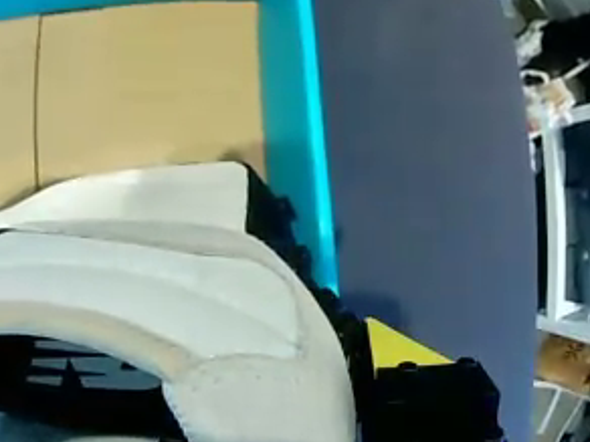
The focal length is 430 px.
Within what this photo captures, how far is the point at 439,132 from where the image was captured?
423mm

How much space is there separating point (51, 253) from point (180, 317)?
0.115 ft

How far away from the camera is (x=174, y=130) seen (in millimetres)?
352

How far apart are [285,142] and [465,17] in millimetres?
300

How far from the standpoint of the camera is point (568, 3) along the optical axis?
124.7cm

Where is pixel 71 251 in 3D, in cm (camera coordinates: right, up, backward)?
(-5.0, -0.8, -8.7)

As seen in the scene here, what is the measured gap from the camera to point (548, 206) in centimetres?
128.8

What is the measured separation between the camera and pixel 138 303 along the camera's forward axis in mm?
80

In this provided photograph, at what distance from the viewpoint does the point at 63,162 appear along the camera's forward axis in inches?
12.98

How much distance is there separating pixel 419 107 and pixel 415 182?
7.9 centimetres

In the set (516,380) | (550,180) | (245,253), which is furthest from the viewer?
(550,180)

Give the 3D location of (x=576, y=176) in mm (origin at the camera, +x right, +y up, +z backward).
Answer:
(936, 124, -1193)

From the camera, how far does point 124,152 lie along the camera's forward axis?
13.50 inches

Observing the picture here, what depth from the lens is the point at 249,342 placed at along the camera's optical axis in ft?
0.261

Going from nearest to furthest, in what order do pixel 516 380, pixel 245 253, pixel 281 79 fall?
pixel 245 253, pixel 281 79, pixel 516 380

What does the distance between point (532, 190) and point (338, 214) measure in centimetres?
25.4

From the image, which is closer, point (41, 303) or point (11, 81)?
point (41, 303)

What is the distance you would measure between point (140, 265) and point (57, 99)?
0.317 m

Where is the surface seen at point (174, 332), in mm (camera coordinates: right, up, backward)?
(-23, -22, -78)

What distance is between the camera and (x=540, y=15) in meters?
1.337

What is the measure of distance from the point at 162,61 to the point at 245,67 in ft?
0.248

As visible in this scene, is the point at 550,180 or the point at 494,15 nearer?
the point at 494,15

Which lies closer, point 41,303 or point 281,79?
point 41,303
